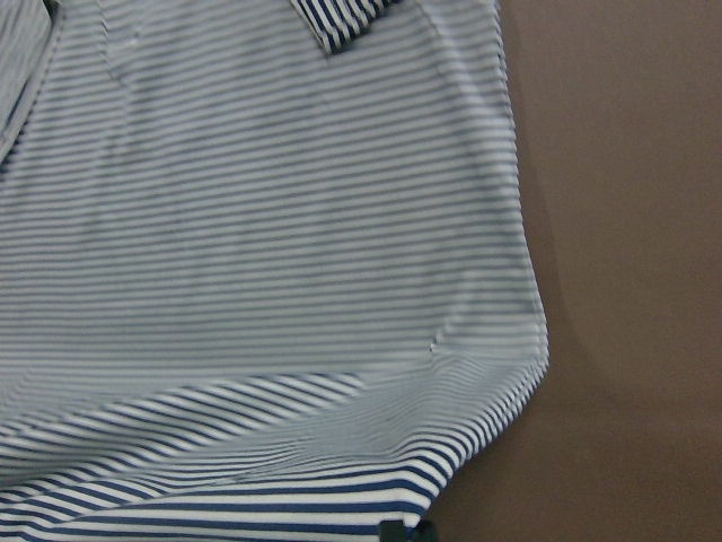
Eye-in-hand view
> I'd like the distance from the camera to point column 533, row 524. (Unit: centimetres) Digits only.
31.1
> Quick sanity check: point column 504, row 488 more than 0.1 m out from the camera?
Yes
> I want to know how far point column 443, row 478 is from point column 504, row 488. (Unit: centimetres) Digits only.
14.0
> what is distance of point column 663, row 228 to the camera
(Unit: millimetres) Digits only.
274
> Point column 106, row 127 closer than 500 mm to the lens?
Yes
